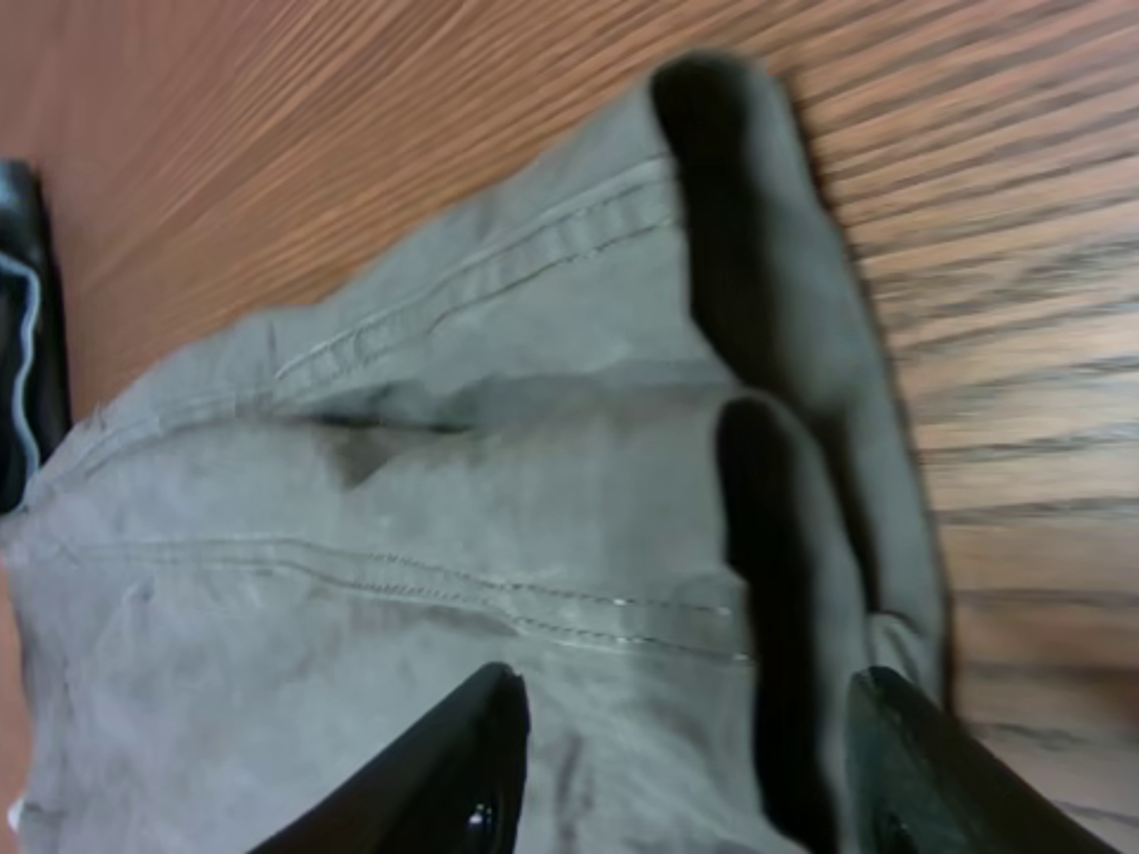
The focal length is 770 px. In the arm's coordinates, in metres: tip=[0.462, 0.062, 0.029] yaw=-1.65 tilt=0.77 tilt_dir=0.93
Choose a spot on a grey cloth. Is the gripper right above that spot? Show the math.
Grey cloth: pixel (539, 461)
Where the gripper would land: (814, 639)
Error right in the image ≈ -0.048 m
Error up in the image ≈ 0.026 m
Image right, in the arm's axes = (cos(yaw), sin(yaw)) = (cos(-1.65), sin(-1.65)) = (-0.079, -0.997)
Image up, in the arm's axes = (-sin(yaw), cos(yaw)) = (0.997, -0.079)
Move = error right * image right + error up * image up = -0.048 * (-0.079, -0.997) + 0.026 * (0.997, -0.079) = (0.030, 0.046) m
Goal = tip + move = (0.462, 0.062) + (0.030, 0.046) = (0.492, 0.108) m
Length of the move = sqrt(0.030^2 + 0.046^2) = 0.055 m
Lined up (within 0.02 m)? 0.055 >= 0.02, so no
